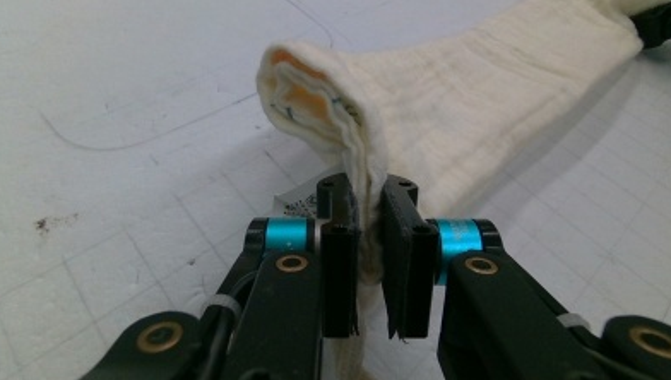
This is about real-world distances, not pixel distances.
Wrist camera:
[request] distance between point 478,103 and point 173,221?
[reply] ~5.2 inches
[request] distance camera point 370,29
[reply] ~8.7 inches
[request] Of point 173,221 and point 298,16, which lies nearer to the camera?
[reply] point 173,221
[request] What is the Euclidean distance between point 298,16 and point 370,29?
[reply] ~1.7 inches
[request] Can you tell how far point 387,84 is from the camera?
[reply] ~6.0 inches
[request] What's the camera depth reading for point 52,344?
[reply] ~4.1 inches
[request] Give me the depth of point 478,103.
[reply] ~6.3 inches
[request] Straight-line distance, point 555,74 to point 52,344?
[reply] ~8.8 inches
